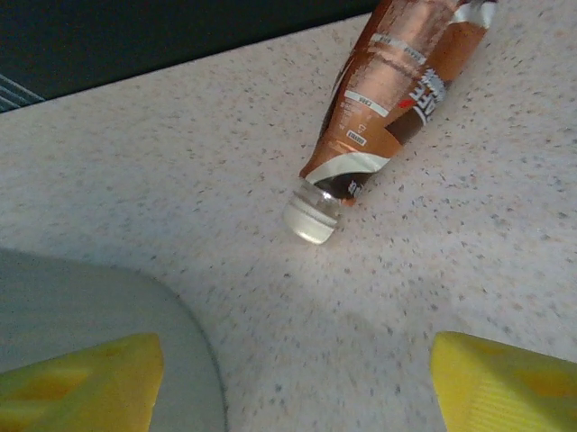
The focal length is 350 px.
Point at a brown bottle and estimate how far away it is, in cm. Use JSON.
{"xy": [416, 44], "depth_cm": 16.8}
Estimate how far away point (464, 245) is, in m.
0.199
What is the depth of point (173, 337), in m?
0.211
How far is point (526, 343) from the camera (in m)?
0.180
